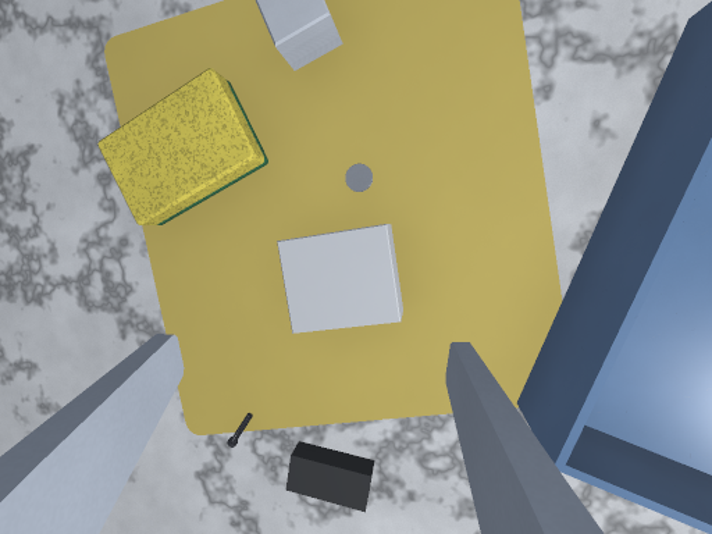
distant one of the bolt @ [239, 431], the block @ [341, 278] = bolt
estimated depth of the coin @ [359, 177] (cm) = 26.2
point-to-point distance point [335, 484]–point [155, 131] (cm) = 28.4
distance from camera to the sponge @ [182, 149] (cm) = 25.7
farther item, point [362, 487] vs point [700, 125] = point [362, 487]
